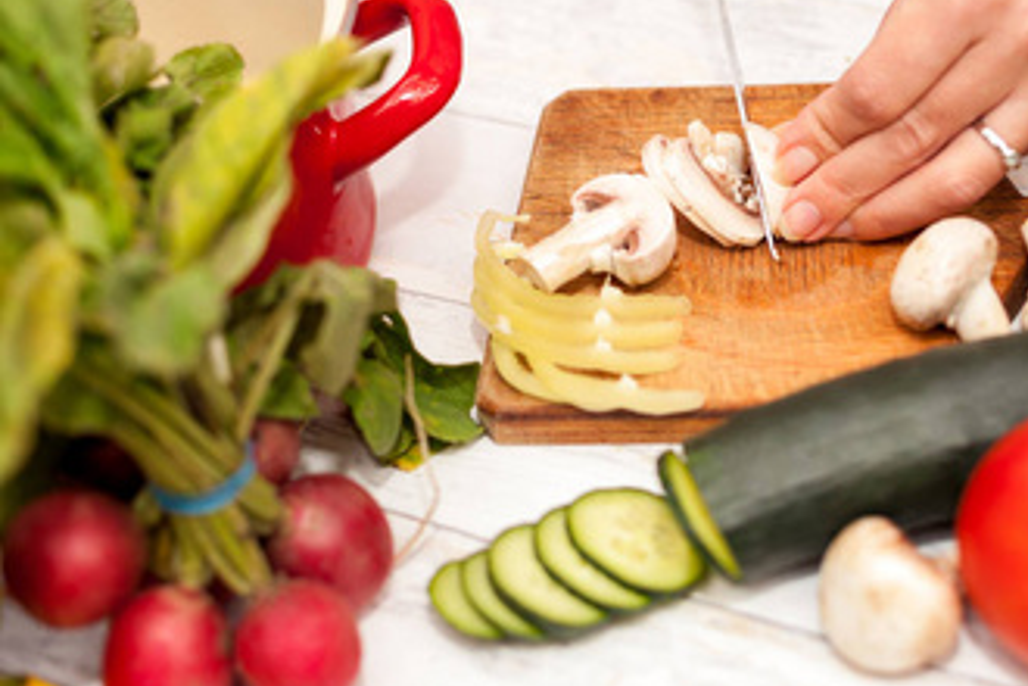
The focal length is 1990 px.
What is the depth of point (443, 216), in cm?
66.5
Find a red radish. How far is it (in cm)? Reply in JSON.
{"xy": [169, 668], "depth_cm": 49.5}
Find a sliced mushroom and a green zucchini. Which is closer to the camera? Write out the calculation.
Sliced mushroom: pixel (609, 235), depth ≈ 61.4 cm
Green zucchini: pixel (883, 444), depth ≈ 53.8 cm
Depths: 53.8 < 61.4
Closer to the camera: green zucchini
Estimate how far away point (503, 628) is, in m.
0.529
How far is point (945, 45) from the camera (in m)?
0.597
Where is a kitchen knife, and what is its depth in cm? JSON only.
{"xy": [730, 38], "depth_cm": 63.6}
